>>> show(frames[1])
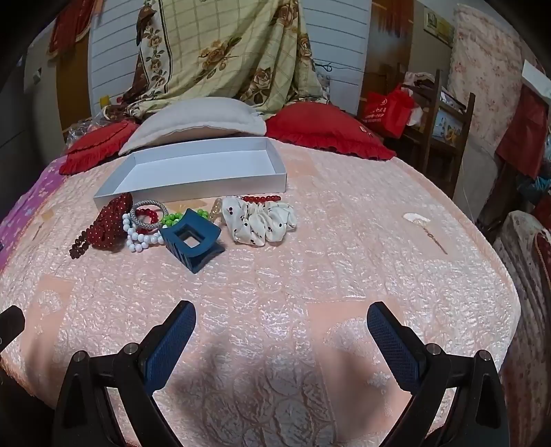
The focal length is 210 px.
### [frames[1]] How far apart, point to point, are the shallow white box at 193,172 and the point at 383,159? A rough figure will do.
50 cm.

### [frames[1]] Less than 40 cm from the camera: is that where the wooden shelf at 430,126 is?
No.

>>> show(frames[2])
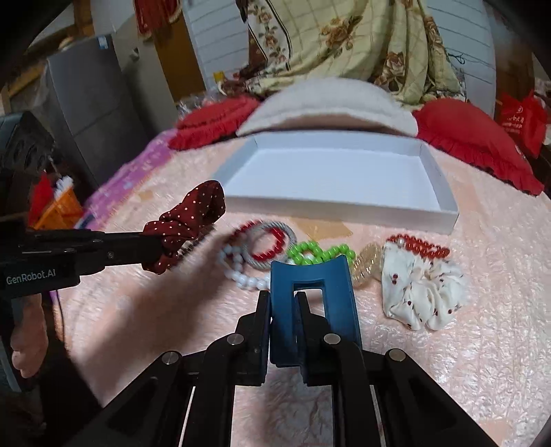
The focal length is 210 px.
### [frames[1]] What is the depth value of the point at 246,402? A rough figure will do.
12 cm.

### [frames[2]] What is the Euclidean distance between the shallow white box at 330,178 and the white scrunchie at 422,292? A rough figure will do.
21 cm.

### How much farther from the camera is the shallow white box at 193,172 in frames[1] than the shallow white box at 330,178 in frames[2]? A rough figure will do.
8 cm.

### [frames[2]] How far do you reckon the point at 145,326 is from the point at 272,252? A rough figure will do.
16 cm.

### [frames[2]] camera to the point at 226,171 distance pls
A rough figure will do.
34 cm.

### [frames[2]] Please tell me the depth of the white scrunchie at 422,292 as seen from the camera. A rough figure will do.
13 cm.

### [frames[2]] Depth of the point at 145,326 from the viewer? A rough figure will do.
18 cm.

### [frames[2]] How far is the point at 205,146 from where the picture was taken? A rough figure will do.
51 cm.

